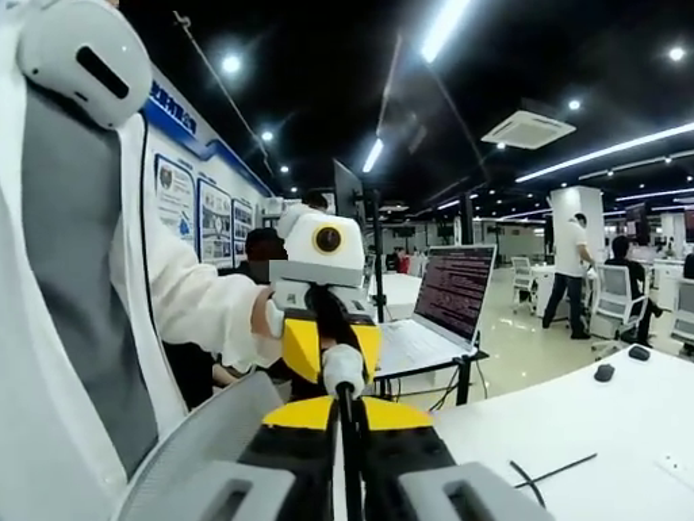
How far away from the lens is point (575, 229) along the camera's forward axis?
2598 mm

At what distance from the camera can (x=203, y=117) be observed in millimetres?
2405

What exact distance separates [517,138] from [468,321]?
3234 millimetres

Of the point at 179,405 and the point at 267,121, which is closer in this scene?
the point at 179,405

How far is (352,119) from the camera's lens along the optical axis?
303.5 cm

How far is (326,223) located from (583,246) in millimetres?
3561

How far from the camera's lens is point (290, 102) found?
2.568 metres

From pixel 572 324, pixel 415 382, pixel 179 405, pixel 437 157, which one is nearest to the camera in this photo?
pixel 179 405

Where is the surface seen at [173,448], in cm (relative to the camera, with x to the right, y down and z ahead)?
(-16.6, 17.6, 18.9)

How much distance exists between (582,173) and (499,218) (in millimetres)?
2188

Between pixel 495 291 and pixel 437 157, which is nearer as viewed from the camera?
pixel 437 157

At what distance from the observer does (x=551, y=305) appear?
2.982m

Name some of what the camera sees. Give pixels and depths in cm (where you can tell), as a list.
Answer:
- black cable (349, 481)
- gland (341, 370): 12.9 cm

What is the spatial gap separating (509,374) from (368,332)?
8.451ft

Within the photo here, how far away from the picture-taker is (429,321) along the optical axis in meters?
0.781

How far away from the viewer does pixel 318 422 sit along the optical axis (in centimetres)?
8.7

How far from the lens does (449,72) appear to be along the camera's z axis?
2.039m

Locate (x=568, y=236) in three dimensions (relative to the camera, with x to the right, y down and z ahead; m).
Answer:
(2.680, -0.329, 2.681)
